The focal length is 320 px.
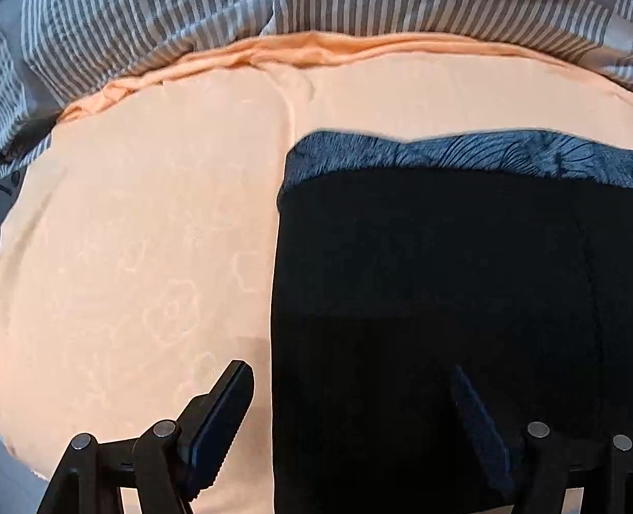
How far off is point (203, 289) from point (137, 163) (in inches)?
6.29

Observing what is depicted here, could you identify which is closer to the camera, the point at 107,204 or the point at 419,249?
the point at 419,249

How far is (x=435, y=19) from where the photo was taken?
0.262m

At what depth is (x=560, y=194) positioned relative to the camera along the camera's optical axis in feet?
0.400

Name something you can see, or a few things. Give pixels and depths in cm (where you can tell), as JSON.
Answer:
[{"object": "blue-grey patterned waistband", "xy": [477, 156], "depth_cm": 13.4}, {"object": "black pants", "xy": [477, 289]}, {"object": "peach bed sheet", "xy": [142, 238], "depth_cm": 24.3}]

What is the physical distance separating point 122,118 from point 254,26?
0.184 m

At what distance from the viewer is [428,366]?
0.344 ft

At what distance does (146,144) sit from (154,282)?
15.3 centimetres

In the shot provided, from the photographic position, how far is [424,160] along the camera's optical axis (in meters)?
0.136

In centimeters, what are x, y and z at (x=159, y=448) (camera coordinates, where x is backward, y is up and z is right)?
(-6.2, -4.7, -4.1)

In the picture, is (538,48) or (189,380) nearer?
(189,380)

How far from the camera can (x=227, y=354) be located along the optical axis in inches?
8.18

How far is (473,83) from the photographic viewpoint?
0.864 feet

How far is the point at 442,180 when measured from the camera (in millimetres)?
131

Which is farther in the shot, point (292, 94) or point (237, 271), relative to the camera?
point (292, 94)

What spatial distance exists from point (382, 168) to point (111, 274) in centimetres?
23.6

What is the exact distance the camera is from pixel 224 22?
26.9cm

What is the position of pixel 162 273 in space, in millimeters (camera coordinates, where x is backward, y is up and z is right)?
(-231, -11, -123)
